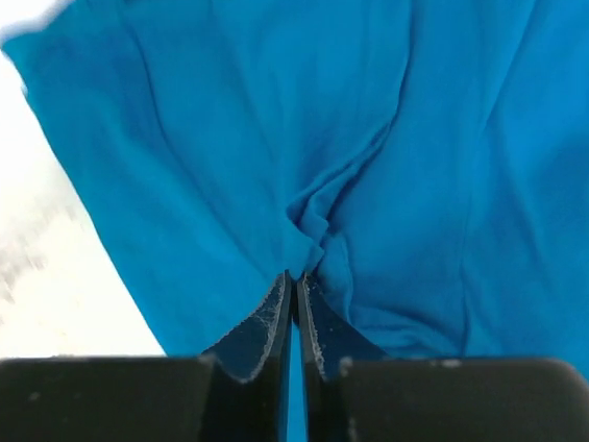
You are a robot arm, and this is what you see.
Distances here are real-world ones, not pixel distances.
Question: What distance is there between the spot at (39,229) and the spot at (45,312)?
Answer: 0.040 m.

Question: depth from camera for the spot at (39,229)
Answer: 0.198 m.

Question: What is the true 3D distance from the spot at (127,139) to the spot at (216,25)?
Answer: 0.063 m.

